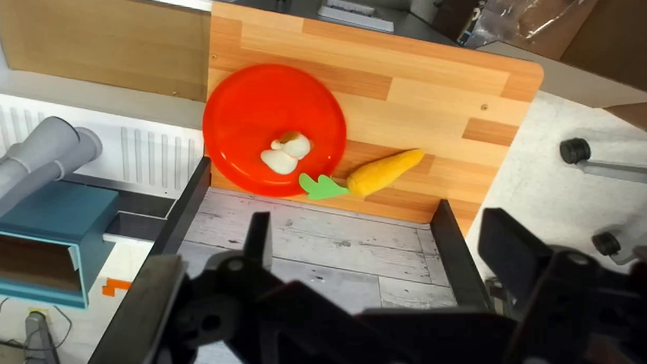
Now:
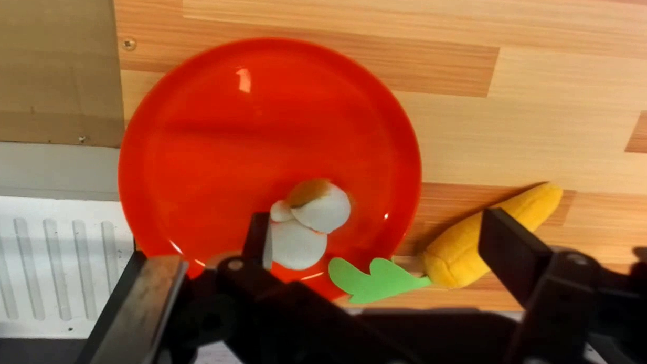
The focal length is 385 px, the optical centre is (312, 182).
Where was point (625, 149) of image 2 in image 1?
[461, 136]
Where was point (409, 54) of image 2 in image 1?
[346, 76]
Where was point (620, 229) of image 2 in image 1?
[460, 180]
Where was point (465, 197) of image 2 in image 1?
[373, 150]
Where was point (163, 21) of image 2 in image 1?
[231, 48]
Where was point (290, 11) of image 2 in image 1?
[289, 50]
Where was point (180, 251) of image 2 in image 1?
[224, 157]
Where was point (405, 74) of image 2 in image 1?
[343, 85]
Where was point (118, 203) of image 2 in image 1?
[200, 131]
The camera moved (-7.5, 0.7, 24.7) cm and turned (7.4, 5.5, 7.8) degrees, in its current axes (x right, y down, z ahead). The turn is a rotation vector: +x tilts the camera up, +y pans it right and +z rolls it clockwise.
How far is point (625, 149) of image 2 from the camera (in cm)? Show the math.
In image 1: (461, 136)
Lens distortion: small
With the camera's turn undone = (461, 136) rotated by (-7.4, -5.5, -7.8) degrees = (415, 170)
Shift in x = 415 - 625 = -210 px
Pixels from centre = 415 - 312 = 103 px
Depth = (focal length * move right - pixels from centre * move ahead) / shift = (385 * (-7.5) - 103 * 24.7) / (-210) = (-2887.5 - 2544.1) / (-210) = -5431.6 / (-210) = 25.9 cm
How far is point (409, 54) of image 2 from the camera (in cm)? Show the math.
In image 1: (346, 76)
Lens distortion: small
With the camera's turn undone = (346, 76) rotated by (-7.4, -5.5, -7.8) degrees = (298, 127)
Shift in x = 298 - 409 = -111 px
Pixels from centre = 298 - 312 = -14 px
Depth = (focal length * move right - pixels from centre * move ahead) / shift = (385 * (-7.5) - (-14) * 24.7) / (-111) = (-2887.5 - (-345.8)) / (-111) = -2541.7 / (-111) = 22.9 cm
